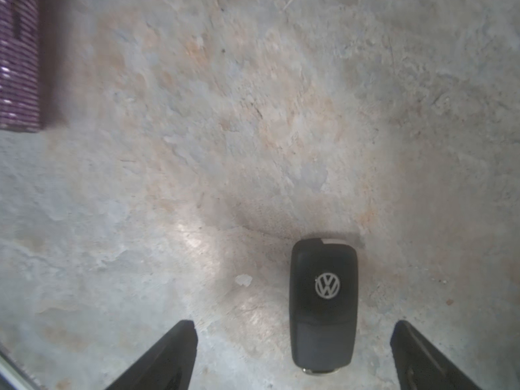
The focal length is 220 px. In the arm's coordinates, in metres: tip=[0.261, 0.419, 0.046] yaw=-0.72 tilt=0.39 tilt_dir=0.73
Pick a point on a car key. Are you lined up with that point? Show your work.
Car key: at (323, 307)
Going straight down, the gripper lands at: (292, 305)
Gap right in the picture ≈ 0.015 m
Gap up in the picture ≈ 0.000 m
Picture right, in the arm's axes = (cos(yaw), sin(yaw)) = (cos(-0.72), sin(-0.72)) = (0.752, -0.659)
Picture up, in the arm's axes = (-sin(yaw), cos(yaw)) = (0.659, 0.752)
Move = gap right × picture right + gap up × picture up = 0.015 × (0.752, -0.659) + 0.000 × (0.659, 0.752) = (0.011, -0.010) m
Goal = tip + move = (0.261, 0.419) + (0.011, -0.010) = (0.272, 0.409) m
Length of the move = √(0.011² + (-0.010)²) = 0.015 m
Lined up (within 0.02 m)? 0.015 < 0.02, so yes
